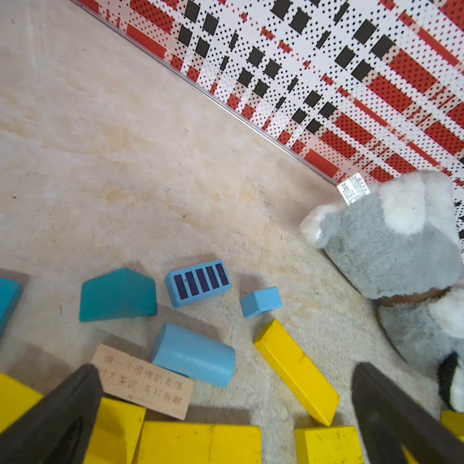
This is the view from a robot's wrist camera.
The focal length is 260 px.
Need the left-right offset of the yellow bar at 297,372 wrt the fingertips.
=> right: 2.6 inches
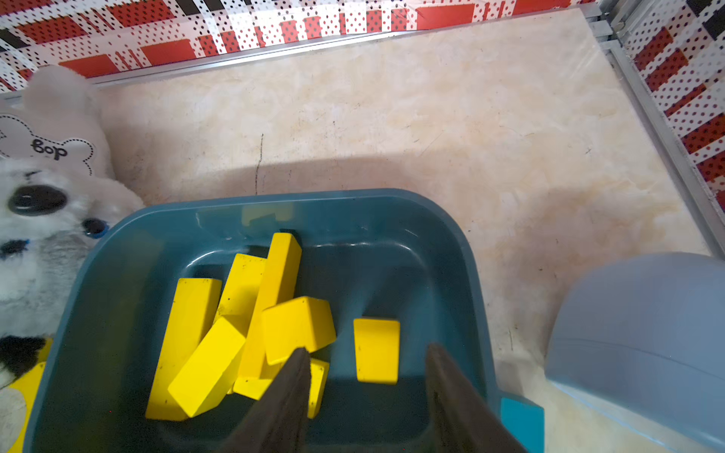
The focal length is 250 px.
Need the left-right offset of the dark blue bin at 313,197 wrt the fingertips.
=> left: 1.3 inches
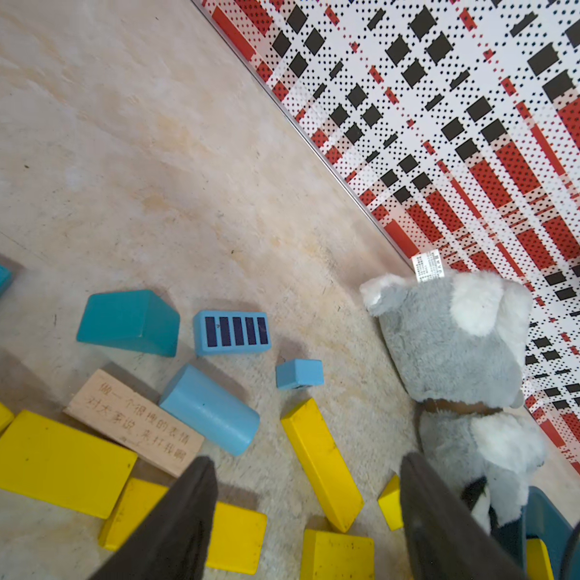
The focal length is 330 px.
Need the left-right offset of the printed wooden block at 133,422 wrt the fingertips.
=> left: 3.9 inches
